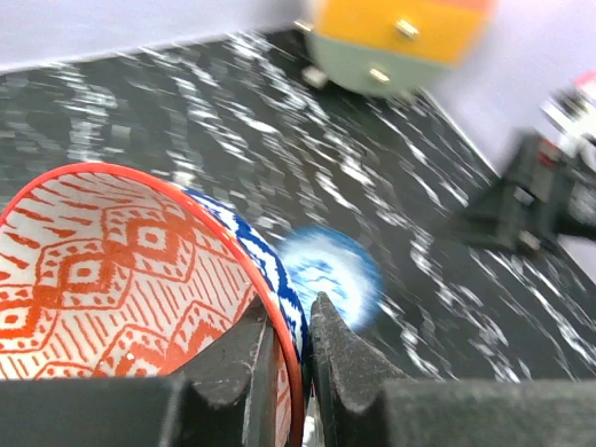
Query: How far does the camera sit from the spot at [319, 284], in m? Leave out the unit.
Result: 0.475
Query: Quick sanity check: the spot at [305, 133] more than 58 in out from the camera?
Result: No
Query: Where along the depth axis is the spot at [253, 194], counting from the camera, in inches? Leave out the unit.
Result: 21.1
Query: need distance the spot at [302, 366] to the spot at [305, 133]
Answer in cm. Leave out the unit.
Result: 53.6
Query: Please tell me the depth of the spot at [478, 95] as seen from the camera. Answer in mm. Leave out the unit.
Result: 758
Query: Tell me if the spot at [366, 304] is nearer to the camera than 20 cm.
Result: No
